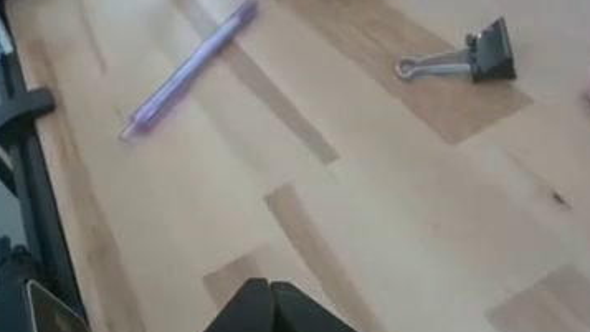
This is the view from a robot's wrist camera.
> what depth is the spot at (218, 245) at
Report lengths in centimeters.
24.5
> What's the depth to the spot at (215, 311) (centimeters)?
22.1
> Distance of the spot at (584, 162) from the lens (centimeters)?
24.2
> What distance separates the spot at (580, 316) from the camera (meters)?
0.197
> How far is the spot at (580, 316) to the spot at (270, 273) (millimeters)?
114
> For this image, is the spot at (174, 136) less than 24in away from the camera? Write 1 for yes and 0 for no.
1
